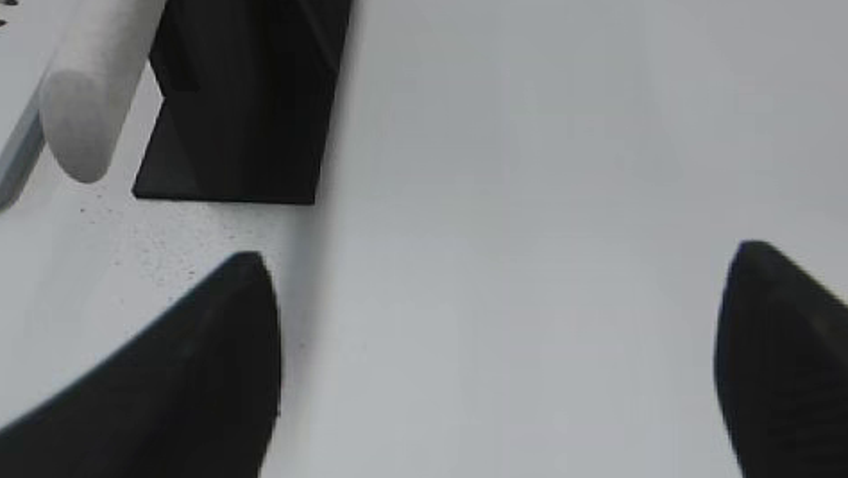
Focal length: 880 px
Operator: Left/right offset of the stand @ <253, 79> with respect to the end effector?
Robot: 11 centimetres to the left
Operator: how much further does the gripper need to advance to be level with the stand @ <253, 79>
Robot: Approx. 27 centimetres
